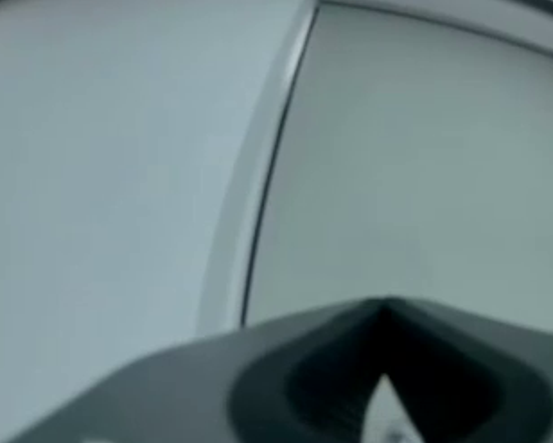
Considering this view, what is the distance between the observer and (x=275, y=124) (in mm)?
672

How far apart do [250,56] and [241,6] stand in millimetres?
286

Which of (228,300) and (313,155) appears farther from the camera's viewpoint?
(313,155)

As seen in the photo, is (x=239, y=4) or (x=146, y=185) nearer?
(x=146, y=185)

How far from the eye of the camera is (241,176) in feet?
1.662

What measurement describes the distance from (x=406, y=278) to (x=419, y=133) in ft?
1.296

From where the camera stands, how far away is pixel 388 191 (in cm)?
57.9

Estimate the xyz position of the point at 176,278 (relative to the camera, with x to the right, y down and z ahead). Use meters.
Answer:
(-0.146, 0.085, 0.421)

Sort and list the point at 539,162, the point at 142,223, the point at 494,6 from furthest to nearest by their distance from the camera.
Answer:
the point at 494,6 → the point at 539,162 → the point at 142,223

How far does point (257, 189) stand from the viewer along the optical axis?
59.5 cm

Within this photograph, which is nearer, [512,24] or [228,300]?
[228,300]

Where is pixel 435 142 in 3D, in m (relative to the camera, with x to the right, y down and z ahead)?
(0.413, -0.204, 0.608)

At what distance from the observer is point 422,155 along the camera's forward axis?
599 millimetres

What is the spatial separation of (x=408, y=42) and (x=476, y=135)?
485mm

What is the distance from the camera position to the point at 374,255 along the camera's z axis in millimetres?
533

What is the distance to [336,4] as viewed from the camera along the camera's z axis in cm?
90.9

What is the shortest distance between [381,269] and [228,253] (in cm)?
29.0

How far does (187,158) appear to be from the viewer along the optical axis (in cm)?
49.9

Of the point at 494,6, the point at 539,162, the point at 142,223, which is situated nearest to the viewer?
the point at 142,223

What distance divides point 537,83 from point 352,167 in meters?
0.931

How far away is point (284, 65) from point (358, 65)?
267 mm

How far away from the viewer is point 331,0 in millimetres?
910

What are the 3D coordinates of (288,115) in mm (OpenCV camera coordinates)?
(20, -278, 696)
